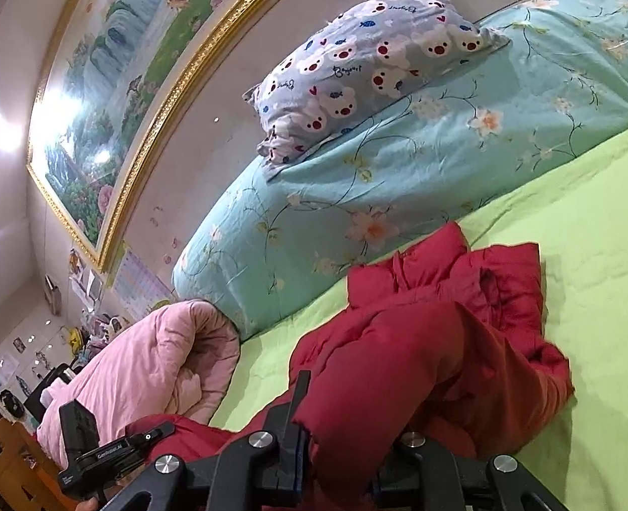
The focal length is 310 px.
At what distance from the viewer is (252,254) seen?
0.755 metres

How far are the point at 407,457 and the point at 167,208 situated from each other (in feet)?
4.084

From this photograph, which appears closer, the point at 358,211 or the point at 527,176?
the point at 527,176

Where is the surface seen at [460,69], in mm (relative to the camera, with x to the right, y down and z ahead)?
(265, -366, 460)

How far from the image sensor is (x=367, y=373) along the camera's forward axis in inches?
3.14

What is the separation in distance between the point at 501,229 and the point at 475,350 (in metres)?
0.469

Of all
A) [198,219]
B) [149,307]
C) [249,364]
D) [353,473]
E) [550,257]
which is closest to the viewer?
[353,473]

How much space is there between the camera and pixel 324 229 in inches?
25.89

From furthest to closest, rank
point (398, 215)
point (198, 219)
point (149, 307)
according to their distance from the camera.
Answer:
point (149, 307) > point (198, 219) > point (398, 215)

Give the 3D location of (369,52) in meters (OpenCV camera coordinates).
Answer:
(0.095, -0.384, 0.480)

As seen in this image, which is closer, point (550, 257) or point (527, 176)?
point (550, 257)

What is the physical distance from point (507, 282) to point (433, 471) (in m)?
0.330

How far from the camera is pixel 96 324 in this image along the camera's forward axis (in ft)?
5.659

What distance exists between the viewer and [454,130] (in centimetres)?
48.8

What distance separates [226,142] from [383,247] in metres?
0.602

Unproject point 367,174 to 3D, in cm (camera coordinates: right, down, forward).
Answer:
(10.1, -15.7, 57.5)

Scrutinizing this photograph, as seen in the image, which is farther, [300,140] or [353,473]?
[300,140]

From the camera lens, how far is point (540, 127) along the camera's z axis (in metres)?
0.412

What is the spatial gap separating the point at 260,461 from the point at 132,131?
126.9 cm

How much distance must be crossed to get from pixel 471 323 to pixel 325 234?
55.9 cm

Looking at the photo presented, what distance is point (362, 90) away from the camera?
532 mm

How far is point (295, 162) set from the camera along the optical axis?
633 mm

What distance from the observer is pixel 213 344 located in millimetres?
922
